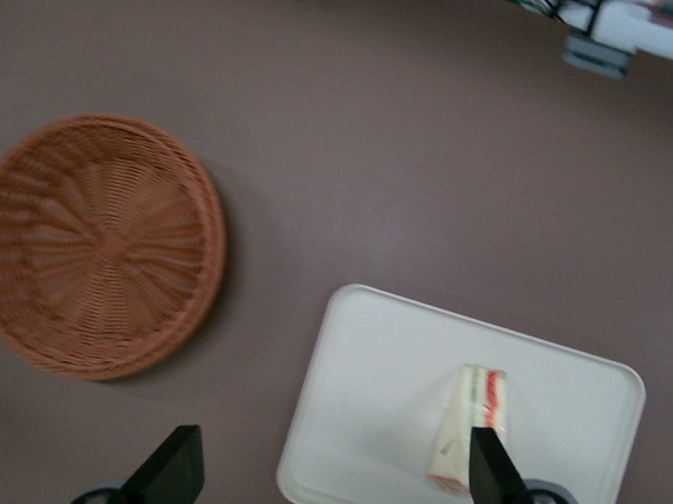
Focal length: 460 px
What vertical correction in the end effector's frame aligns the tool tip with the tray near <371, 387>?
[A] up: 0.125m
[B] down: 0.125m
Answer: [B]
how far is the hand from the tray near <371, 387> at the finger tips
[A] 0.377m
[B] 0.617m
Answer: [A]
